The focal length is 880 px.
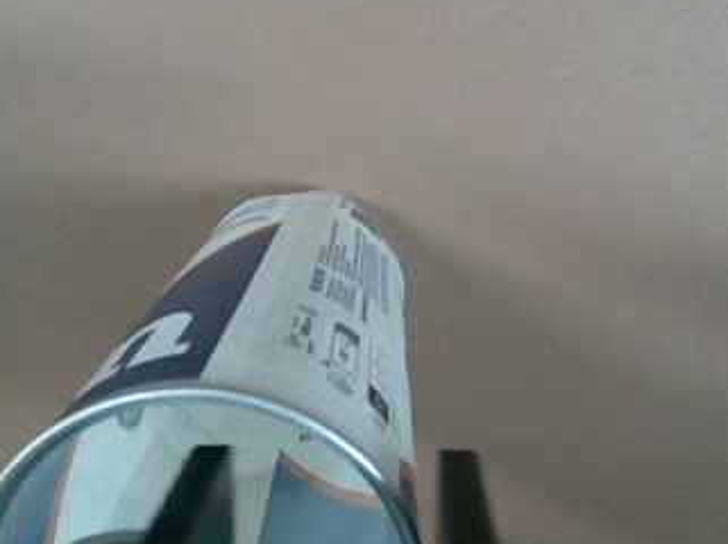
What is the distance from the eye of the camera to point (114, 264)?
1.137ft

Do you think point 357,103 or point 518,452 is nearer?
point 357,103

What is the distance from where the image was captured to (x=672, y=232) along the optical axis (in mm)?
338

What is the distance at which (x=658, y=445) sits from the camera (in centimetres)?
36.0

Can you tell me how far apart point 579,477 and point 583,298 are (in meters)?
0.08

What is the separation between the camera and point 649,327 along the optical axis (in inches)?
13.71

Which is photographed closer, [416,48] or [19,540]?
[19,540]

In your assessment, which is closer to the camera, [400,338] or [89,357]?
[400,338]

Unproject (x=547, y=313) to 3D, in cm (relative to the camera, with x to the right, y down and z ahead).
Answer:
(7.3, 1.6, 34.8)

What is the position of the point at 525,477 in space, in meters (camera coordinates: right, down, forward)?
(0.066, 0.083, 0.365)

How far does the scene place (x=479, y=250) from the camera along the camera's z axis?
13.46 inches

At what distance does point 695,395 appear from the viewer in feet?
1.16

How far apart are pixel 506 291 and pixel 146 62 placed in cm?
16.4

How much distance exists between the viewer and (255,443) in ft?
0.81

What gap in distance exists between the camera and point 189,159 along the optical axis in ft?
1.10

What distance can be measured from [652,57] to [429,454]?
179mm

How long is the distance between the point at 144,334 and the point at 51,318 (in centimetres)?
17.9
